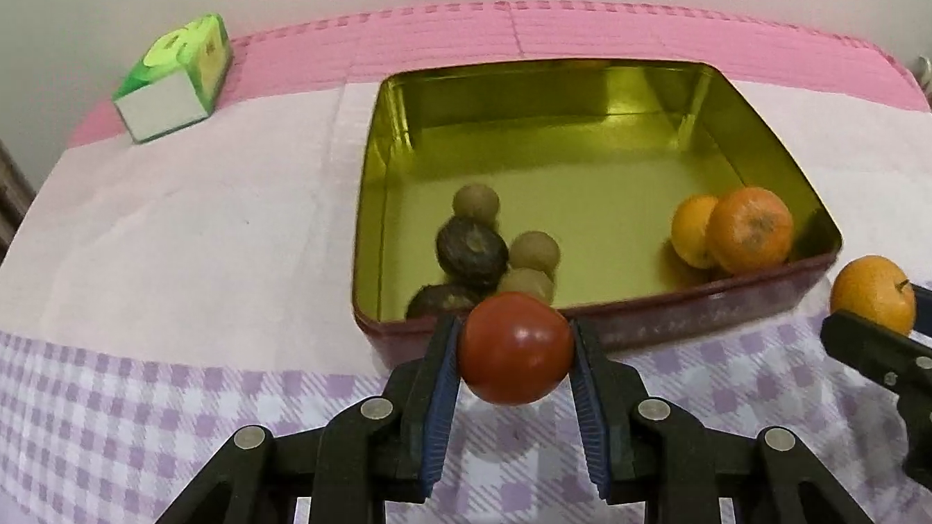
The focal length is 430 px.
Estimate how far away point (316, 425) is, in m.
0.163
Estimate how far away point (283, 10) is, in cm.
41.4
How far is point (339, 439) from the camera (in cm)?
6.7
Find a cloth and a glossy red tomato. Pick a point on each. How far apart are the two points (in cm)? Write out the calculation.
Cloth: at (169, 299), depth ≈ 19.8 cm
Glossy red tomato: at (516, 343), depth ≈ 10.2 cm
Difference across the image ≈ 21.4 cm
Depth difference = 19.8 - 10.2 = 9.6 cm
Distance = √(difference across the image² + depth difference²) = √(21.4² + 9.6²) = 23.5 cm
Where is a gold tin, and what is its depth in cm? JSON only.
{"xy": [589, 152], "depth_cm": 28.2}
